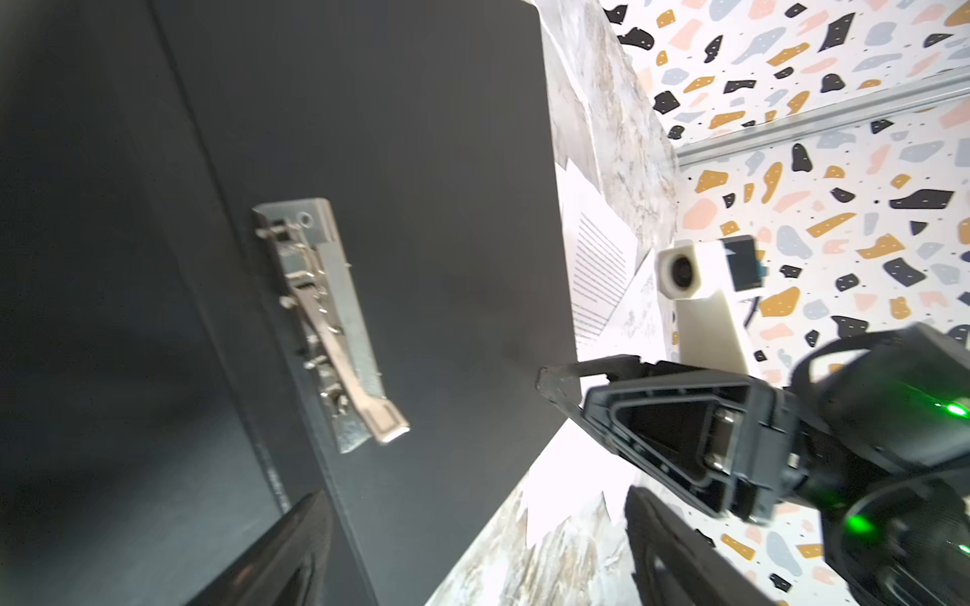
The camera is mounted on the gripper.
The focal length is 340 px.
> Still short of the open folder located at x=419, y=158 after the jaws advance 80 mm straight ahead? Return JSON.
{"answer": true}
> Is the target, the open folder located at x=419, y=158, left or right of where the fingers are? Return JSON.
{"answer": "left"}
